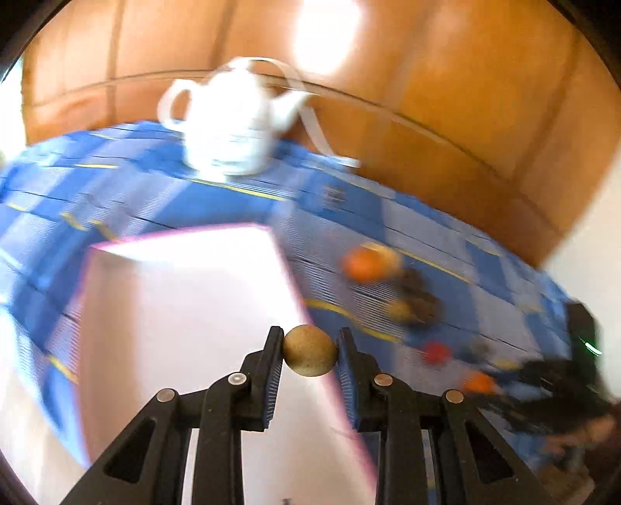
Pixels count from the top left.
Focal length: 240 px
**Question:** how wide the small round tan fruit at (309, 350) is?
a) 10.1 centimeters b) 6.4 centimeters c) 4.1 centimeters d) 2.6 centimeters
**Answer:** d)

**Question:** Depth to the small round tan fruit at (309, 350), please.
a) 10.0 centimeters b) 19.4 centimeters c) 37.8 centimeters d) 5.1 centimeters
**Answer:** a)

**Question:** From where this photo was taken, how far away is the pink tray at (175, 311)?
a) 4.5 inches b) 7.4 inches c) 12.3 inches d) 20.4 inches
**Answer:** b)

